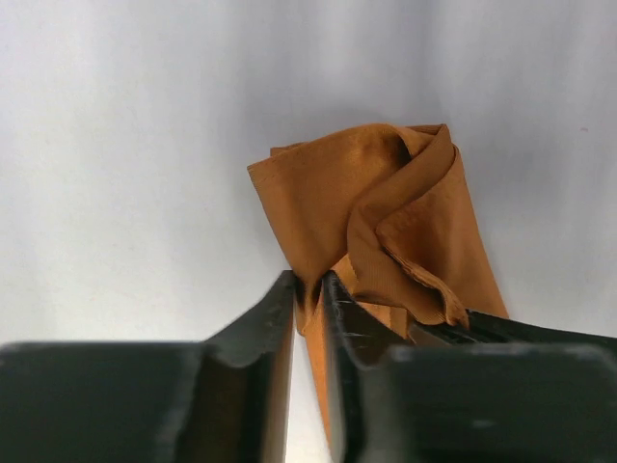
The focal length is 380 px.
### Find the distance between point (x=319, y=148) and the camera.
126 millimetres

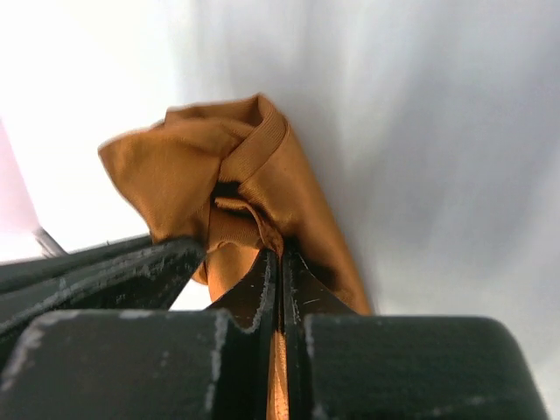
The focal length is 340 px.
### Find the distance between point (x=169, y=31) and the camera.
171 millimetres

